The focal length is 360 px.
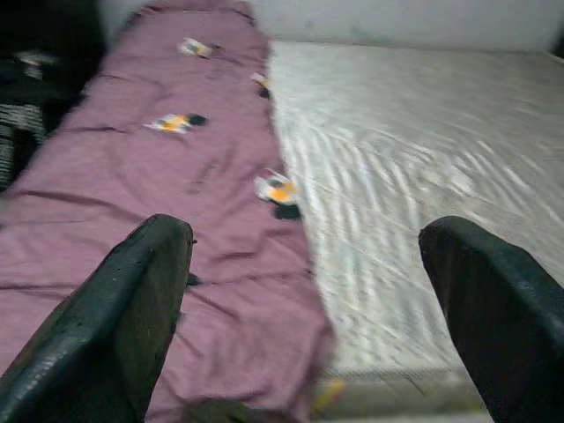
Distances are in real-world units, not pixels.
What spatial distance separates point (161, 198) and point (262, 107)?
1.325ft

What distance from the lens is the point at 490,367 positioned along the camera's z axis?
0.072m

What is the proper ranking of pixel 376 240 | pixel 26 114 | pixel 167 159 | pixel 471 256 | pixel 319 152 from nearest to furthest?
pixel 471 256 → pixel 376 240 → pixel 167 159 → pixel 319 152 → pixel 26 114

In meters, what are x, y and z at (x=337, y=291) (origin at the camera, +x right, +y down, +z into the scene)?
(0.082, 0.120, 0.525)

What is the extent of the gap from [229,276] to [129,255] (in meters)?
0.420

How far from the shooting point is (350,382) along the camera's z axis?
0.429 meters

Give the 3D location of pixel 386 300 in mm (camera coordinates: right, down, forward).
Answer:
(151, 131, 518)

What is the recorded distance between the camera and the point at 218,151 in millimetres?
732

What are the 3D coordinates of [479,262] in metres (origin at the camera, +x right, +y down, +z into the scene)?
(0.041, 0.011, 0.074)

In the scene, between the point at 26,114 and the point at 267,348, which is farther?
the point at 26,114

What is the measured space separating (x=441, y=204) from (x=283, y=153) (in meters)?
0.340

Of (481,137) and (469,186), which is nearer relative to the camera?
(469,186)

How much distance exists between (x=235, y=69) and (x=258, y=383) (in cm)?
92.9

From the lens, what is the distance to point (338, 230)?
0.620 m

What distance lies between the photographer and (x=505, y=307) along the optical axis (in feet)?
0.220

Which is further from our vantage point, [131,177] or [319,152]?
[319,152]

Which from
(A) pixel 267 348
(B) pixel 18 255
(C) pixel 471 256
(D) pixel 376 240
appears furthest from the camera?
(D) pixel 376 240

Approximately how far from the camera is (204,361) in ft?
1.251

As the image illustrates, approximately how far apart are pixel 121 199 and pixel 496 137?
0.902m

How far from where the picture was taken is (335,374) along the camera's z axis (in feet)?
1.418

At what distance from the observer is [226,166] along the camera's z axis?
69.2cm

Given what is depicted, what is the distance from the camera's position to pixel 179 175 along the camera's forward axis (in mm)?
671

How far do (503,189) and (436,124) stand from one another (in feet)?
0.918
